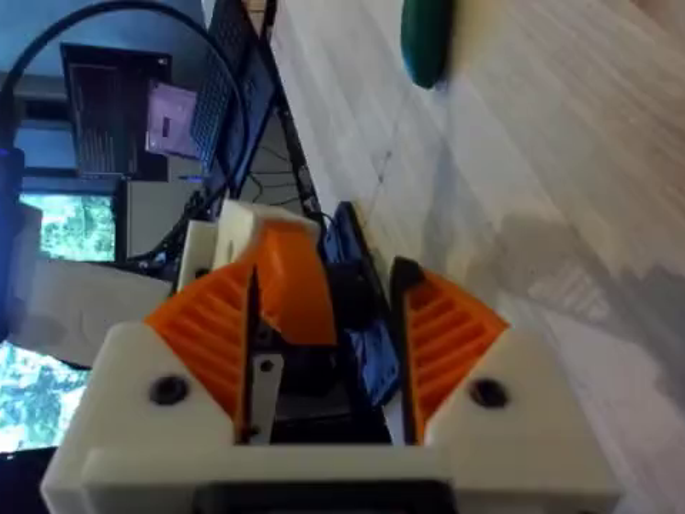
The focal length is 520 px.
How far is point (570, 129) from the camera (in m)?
0.27
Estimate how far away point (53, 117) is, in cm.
314.4
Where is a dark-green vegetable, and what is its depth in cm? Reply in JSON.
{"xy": [427, 34], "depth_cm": 36.1}
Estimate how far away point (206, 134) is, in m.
1.23
